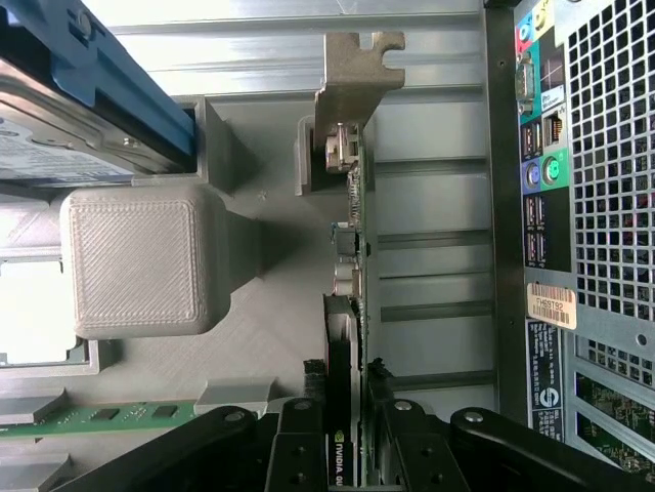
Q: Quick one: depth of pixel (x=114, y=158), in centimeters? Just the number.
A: 14.6
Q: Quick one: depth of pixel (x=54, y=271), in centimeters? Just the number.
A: 19.6
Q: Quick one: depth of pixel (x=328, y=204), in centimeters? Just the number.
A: 21.6
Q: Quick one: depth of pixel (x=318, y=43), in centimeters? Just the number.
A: 21.9
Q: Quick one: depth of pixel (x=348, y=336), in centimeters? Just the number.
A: 13.9
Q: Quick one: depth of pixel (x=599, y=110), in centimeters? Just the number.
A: 15.1
